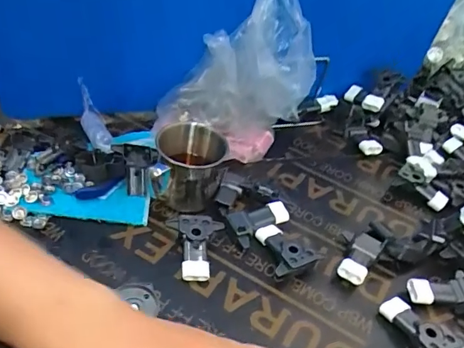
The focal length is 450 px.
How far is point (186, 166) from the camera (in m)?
0.448
